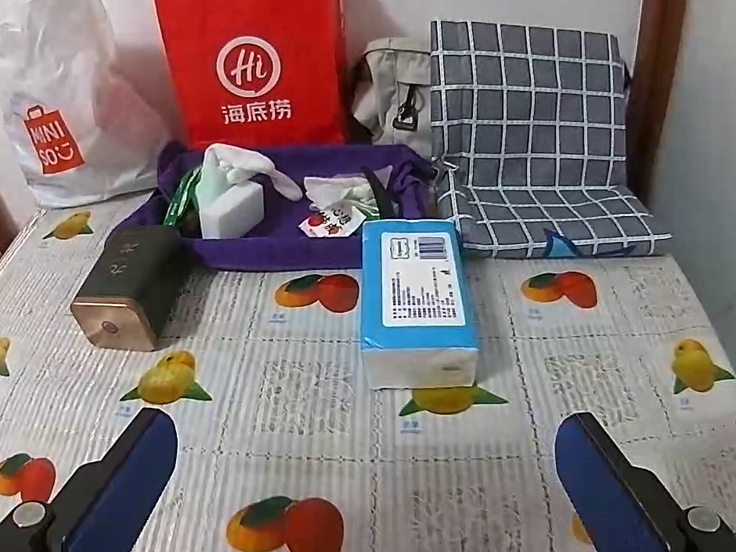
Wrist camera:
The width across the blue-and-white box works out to 0.087 metres.
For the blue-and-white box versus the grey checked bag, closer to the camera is the blue-and-white box.
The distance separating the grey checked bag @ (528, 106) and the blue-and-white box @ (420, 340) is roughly 0.357 metres.
